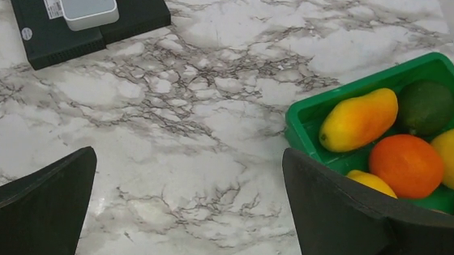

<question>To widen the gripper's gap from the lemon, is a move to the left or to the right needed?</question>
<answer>Left.</answer>
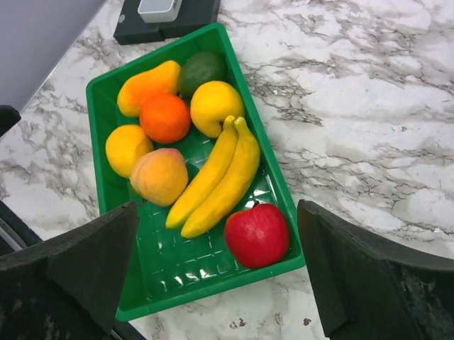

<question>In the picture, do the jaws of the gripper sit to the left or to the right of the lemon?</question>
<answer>Right.</answer>
